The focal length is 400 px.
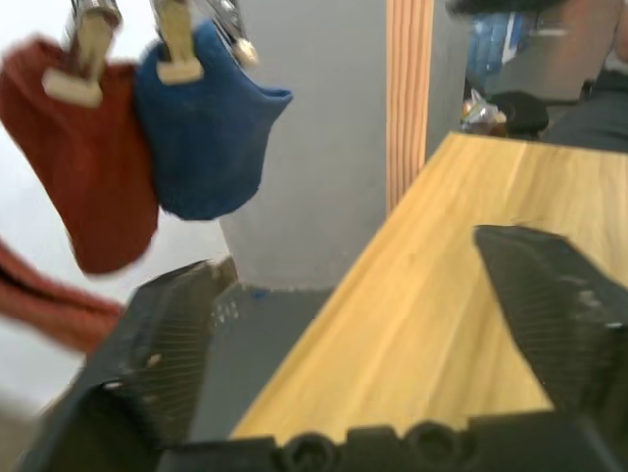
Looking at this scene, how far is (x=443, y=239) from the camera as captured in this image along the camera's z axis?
1.218 feet

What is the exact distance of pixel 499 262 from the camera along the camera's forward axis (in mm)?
98

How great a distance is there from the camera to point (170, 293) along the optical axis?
3.24 inches

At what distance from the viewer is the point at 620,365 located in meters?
0.07

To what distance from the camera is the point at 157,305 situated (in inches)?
3.12

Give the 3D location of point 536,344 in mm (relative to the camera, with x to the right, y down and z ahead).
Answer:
(48, 23, 85)

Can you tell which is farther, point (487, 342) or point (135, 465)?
point (487, 342)

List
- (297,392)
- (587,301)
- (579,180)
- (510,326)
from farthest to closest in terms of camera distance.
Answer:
(579,180), (297,392), (510,326), (587,301)

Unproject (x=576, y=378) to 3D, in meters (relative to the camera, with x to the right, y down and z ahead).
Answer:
(0.049, 0.026, 0.073)

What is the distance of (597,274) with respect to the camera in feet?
0.24

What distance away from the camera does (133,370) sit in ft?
0.22

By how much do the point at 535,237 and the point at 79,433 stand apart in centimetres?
9.6

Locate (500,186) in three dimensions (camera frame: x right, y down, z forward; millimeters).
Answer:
(198, -52, 421)

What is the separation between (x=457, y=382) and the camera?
0.857 ft

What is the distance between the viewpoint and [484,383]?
25.9 centimetres

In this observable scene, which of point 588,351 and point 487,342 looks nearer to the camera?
point 588,351

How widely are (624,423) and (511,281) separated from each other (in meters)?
0.03

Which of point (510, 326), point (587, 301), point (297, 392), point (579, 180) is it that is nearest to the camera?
point (587, 301)

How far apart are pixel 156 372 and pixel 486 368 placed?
0.817ft

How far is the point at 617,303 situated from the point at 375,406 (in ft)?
0.70

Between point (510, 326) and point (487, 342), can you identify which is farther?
point (487, 342)

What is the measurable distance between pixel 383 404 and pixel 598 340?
211 millimetres
